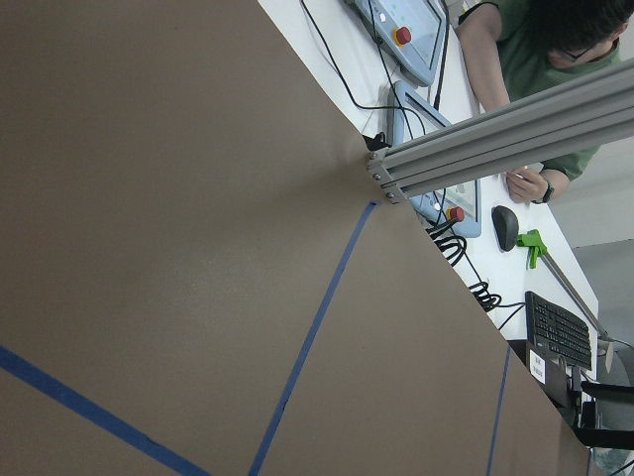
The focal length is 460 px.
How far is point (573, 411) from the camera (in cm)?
110.1
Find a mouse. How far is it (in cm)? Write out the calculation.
Pixel: (505, 220)
Endpoints: (501, 205), (511, 248)
Apparent size = √((511 - 501)² + (248 - 205)²) = 44 px
Real size ≈ 10.2 cm
Distance from the camera = focal length × real size / apparent size = 460 × 10.2 / 44 = 106.6 cm
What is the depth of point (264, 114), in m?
0.459
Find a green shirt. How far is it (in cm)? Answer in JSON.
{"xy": [529, 73], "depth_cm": 124.1}
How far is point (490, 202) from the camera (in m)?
1.078
